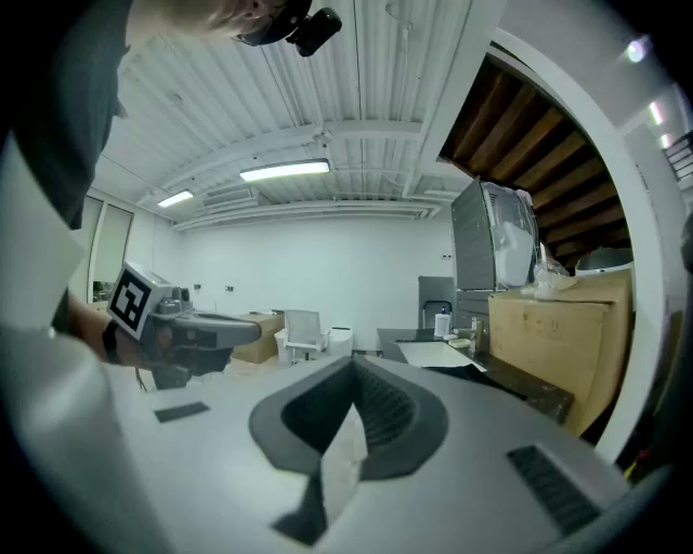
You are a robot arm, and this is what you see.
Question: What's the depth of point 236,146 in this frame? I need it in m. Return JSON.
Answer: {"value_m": 1.39}

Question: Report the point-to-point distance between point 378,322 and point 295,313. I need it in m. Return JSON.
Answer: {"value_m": 1.48}

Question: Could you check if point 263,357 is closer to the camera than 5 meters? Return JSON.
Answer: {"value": true}

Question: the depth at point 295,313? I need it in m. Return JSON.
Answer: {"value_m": 1.95}

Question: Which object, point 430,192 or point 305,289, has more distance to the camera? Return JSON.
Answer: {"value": "point 305,289"}

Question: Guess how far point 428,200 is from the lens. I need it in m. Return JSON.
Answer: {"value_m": 2.56}

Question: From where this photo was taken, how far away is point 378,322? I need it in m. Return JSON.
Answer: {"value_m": 2.77}

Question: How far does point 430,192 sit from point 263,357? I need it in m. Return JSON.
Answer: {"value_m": 3.60}

